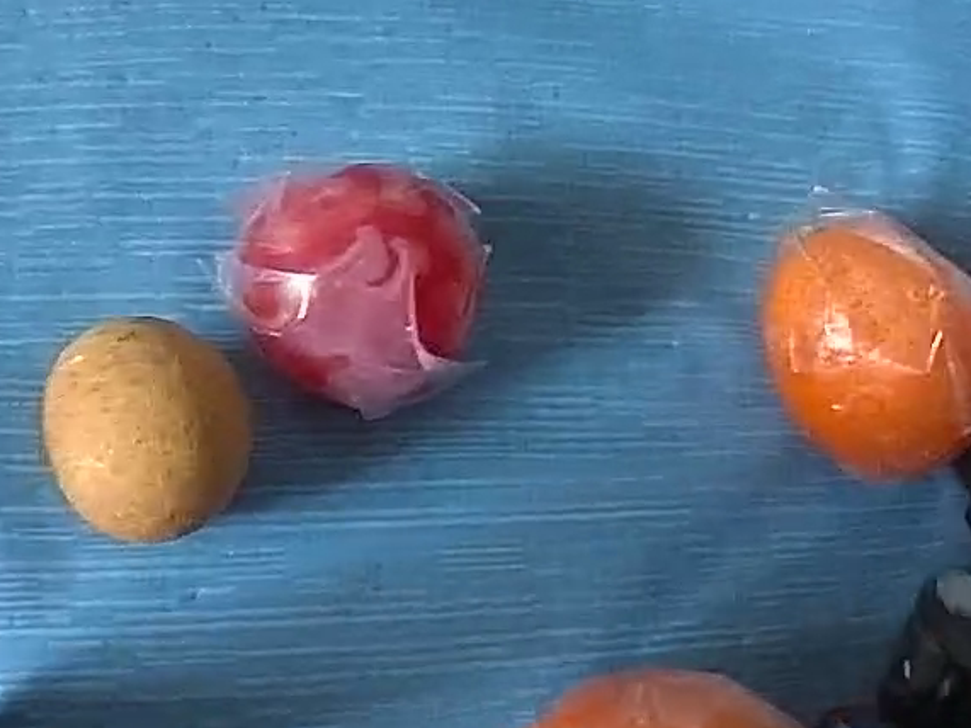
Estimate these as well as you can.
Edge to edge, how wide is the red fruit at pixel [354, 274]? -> It's about 31 mm across.
